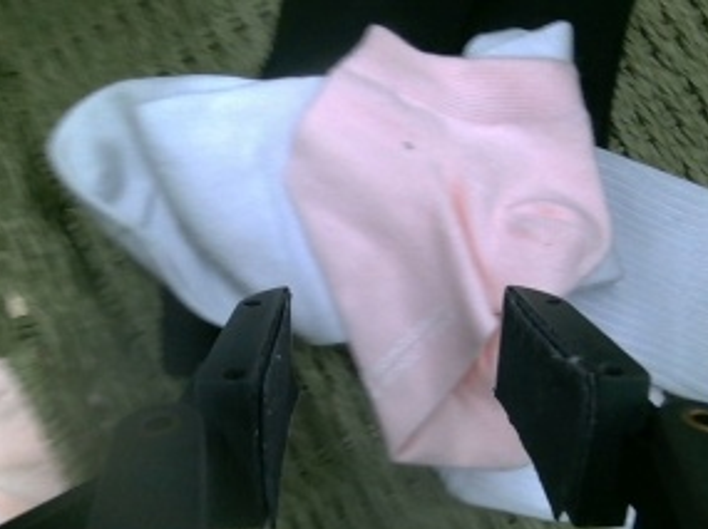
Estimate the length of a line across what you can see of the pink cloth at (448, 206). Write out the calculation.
Physical size ~ 12.0 cm
Edge pixels: (401, 461), (475, 61)
Size in the image = sqrt((475 - 401)**2 + (461 - 61)**2) = 407 px
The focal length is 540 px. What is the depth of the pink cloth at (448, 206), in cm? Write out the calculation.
Depth = focal length * physical size / size in the image = 540 * 12.0 / 407 = 15.9 cm
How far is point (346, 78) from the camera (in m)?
0.152
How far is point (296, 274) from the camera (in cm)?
16.2
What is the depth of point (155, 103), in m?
0.153
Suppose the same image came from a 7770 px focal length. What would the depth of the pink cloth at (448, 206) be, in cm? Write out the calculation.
Depth = focal length * physical size / size in the image = 7770 * 12.0 / 407 = 229.1 cm
